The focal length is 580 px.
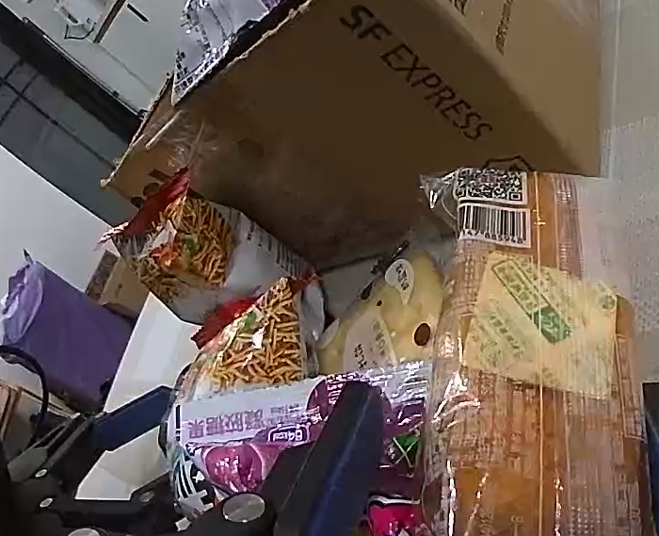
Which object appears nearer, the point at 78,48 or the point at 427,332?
the point at 427,332

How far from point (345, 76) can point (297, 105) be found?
2.4 centimetres

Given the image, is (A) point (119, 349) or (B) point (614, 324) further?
(A) point (119, 349)

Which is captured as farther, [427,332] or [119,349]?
[119,349]

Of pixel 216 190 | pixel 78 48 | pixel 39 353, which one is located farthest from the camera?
pixel 78 48

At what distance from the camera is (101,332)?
1679 mm

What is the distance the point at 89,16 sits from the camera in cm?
275.3

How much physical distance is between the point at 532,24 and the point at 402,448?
5.37 inches

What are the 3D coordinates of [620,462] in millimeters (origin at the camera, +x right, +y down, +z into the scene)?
(49, 35, 87)

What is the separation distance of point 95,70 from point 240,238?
3.08m

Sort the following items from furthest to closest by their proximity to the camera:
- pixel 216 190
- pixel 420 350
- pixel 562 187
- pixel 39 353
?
pixel 39 353
pixel 216 190
pixel 420 350
pixel 562 187

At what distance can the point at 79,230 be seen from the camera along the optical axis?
201.7 cm

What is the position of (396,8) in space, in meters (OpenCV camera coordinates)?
(0.015, -0.067, 0.140)

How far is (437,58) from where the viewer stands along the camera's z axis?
0.493ft

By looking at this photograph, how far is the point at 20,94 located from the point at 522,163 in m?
3.13

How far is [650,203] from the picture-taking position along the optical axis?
0.511ft

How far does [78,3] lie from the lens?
8.916 ft

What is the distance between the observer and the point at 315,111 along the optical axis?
0.18 m

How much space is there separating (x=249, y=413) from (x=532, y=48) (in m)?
0.14

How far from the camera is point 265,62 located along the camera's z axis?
0.17 m

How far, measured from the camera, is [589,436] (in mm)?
91

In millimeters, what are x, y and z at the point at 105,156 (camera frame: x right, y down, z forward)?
(-1240, -568, 2930)

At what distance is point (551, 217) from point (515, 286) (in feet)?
0.07
